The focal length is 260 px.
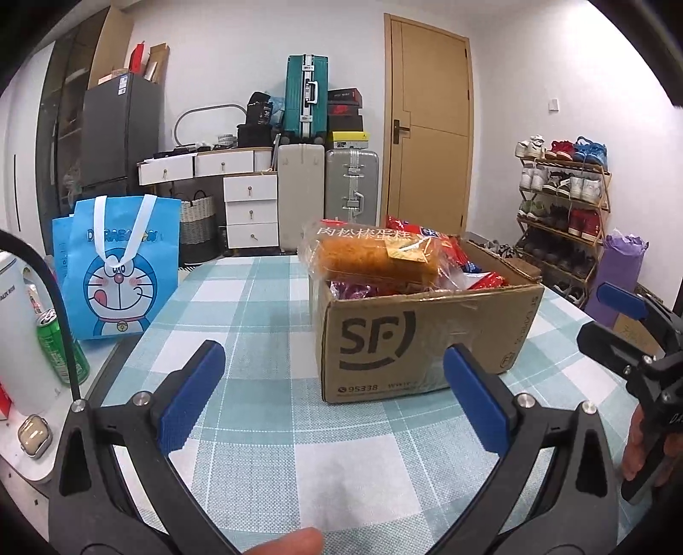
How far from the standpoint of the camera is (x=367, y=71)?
2330mm

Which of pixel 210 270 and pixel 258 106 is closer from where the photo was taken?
pixel 210 270

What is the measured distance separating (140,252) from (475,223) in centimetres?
378.3

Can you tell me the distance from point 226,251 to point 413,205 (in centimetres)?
229.8

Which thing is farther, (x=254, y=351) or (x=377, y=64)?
(x=377, y=64)

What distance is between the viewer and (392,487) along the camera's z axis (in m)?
0.127

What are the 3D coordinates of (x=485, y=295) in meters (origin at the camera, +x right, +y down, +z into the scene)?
(0.108, 0.020, 0.167)

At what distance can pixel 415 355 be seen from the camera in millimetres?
182

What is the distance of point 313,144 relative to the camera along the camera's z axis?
1.852 m

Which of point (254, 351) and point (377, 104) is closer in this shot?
point (254, 351)

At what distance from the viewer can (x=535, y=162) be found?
176.4cm

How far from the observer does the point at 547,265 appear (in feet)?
5.856

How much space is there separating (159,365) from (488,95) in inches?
157.57

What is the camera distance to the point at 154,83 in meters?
1.652

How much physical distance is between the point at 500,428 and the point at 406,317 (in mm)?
112

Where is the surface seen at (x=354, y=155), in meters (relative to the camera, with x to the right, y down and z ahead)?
(0.148, -0.876, 1.934)

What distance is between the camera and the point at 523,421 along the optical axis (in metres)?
0.049

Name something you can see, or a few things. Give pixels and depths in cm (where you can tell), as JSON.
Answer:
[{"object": "checked tablecloth", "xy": [273, 427], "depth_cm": 17.5}, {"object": "brown cardboard shipping box", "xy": [421, 337], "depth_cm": 17.5}, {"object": "wooden shoe rack", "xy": [564, 214]}, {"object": "clear-wrapped meat-floss cake", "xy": [376, 256]}, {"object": "green drink can", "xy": [57, 346]}, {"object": "blue cartoon tote bag", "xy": [120, 273], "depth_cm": 34.9}]
